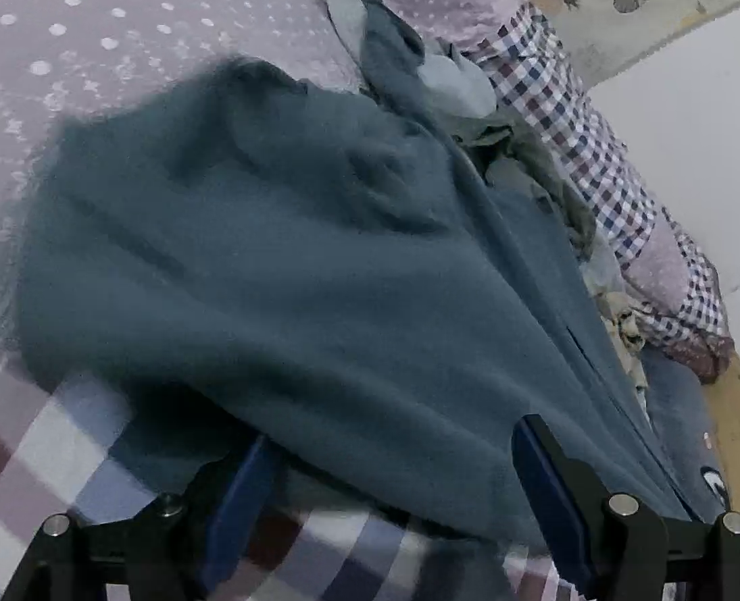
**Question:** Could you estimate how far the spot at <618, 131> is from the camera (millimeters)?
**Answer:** About 1104 mm.

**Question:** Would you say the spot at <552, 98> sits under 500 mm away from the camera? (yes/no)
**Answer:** No.

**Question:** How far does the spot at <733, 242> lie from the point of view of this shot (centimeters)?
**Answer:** About 114.9 cm.

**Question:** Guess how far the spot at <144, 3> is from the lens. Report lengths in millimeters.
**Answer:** About 164 mm.

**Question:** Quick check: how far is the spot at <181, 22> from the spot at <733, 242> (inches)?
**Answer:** About 71.0 in.

